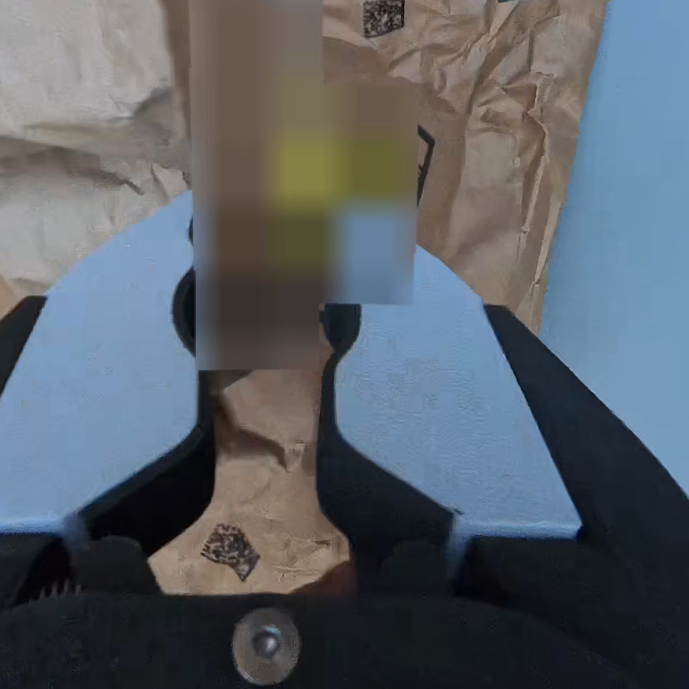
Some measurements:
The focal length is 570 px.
The spot at pixel (85, 399) appears at a camera distance of 0.074 m.
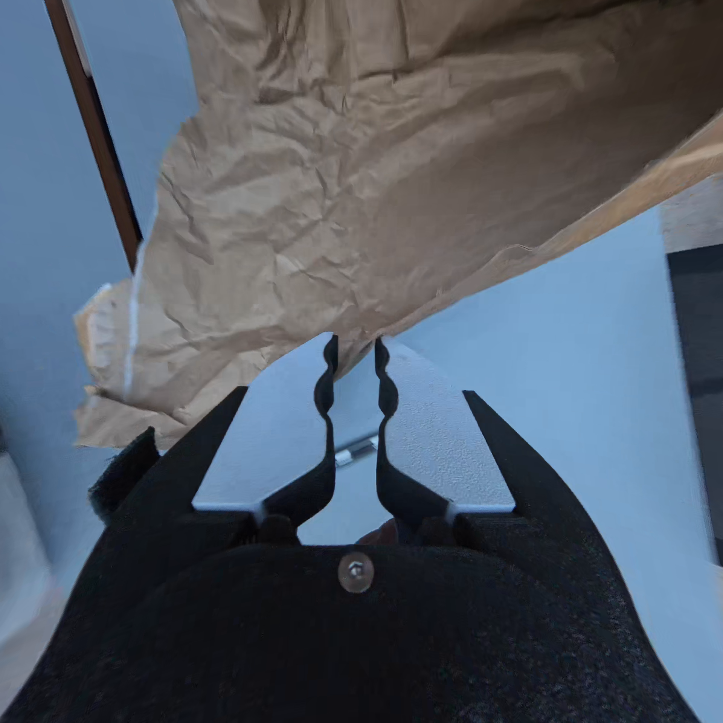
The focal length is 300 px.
The spot at pixel (443, 626) appears at a camera distance of 0.043 m.
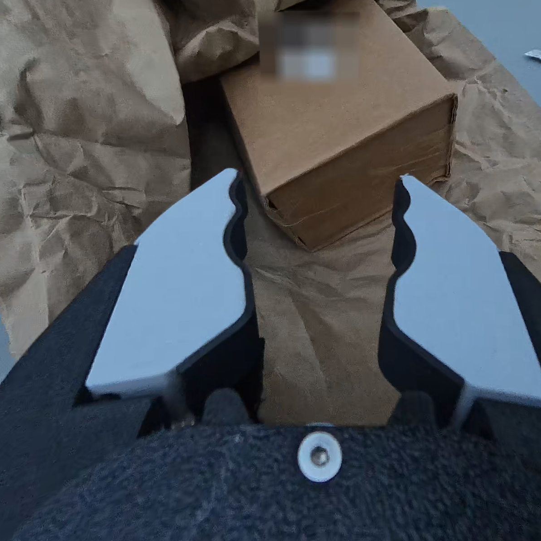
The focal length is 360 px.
The spot at pixel (351, 303) appears at a camera distance of 0.276 m.
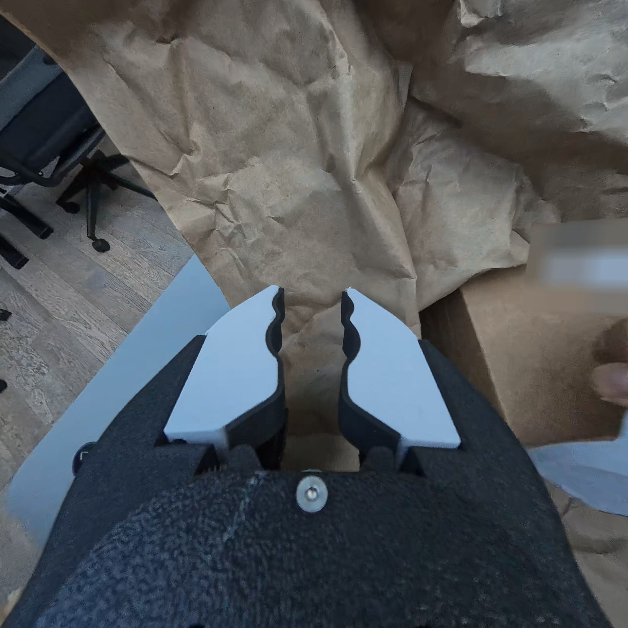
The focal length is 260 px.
The spot at pixel (433, 520) appears at a camera distance of 0.046 m.
